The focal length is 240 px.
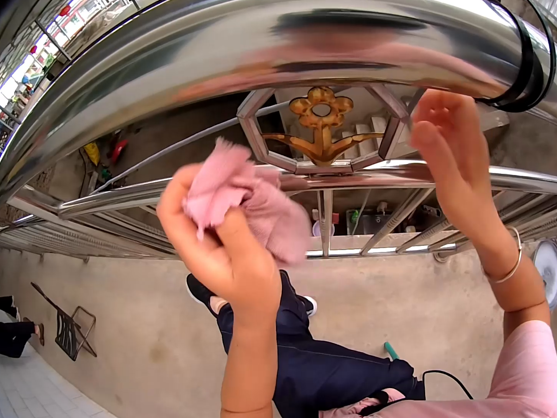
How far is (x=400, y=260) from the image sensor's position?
0.87 meters

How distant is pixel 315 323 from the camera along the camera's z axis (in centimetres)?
84.4

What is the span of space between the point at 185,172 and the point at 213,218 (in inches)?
1.26

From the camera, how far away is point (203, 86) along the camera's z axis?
10.0 centimetres

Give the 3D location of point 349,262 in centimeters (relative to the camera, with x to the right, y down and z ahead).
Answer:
(28.5, 21.5, 90.2)

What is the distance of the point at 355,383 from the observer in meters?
0.32

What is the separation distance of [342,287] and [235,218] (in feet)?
2.83

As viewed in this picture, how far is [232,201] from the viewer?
0.442ft

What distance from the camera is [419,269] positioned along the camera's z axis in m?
0.84

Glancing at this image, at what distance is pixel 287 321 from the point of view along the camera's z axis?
443 mm

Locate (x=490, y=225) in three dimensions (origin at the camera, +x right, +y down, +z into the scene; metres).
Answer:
(0.174, 0.009, 0.136)

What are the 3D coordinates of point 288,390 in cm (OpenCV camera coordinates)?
(0.9, 28.5, 29.3)

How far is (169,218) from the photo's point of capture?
133 mm

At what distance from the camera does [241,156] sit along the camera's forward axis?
0.13 meters
